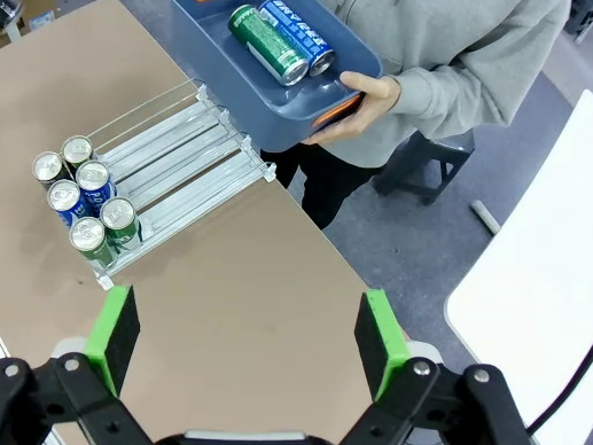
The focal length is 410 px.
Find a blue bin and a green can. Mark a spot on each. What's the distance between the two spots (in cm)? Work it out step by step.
Blue bin: at (278, 115), depth ≈ 48.4 cm
Green can: at (285, 63), depth ≈ 55.5 cm
Offset in the image plane ≈ 8.7 cm
Depth offset = 55.5 - 48.4 = 7.1 cm
Distance = sqrt(offset in the image plane^2 + depth offset^2) = sqrt(8.7^2 + 7.1^2) = 11.2 cm
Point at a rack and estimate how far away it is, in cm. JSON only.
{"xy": [176, 156], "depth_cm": 78.6}
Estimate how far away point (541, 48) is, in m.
0.452
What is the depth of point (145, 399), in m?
0.595
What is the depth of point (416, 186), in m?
1.787
